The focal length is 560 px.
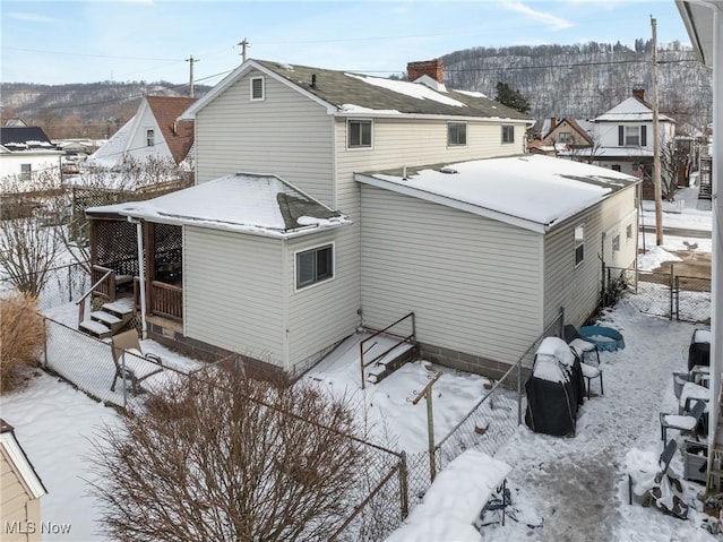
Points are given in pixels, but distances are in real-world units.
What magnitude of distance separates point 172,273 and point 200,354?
14.5 feet

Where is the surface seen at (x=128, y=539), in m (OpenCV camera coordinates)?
(-2.42, 2.78, 5.84)

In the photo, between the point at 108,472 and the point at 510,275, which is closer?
the point at 108,472

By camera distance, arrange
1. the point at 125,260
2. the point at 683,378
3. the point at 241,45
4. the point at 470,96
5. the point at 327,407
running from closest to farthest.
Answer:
the point at 327,407 < the point at 683,378 < the point at 125,260 < the point at 470,96 < the point at 241,45

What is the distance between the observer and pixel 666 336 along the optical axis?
48.2 feet

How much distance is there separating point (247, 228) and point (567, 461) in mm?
7523

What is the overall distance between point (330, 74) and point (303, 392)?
11589mm

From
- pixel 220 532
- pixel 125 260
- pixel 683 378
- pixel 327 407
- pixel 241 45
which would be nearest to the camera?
pixel 220 532

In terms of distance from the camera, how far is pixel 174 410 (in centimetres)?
653

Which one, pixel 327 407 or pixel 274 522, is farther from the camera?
pixel 327 407

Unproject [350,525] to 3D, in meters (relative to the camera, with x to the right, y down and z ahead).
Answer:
(-0.15, 3.41, 7.52)

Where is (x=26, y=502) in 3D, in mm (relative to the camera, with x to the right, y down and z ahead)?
(-3271, 2265, 5496)

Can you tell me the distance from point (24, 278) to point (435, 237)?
44.4 ft

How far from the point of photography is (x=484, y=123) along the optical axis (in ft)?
68.4

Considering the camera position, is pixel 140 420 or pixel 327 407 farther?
pixel 327 407

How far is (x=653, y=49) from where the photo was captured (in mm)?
26156

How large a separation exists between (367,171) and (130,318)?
7.44m

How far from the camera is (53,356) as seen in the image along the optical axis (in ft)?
42.7

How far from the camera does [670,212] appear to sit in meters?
38.1

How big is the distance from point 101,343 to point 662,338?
13543mm

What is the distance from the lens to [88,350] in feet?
40.9

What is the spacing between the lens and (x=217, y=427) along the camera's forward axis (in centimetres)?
617

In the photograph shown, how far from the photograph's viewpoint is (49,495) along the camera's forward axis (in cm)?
822
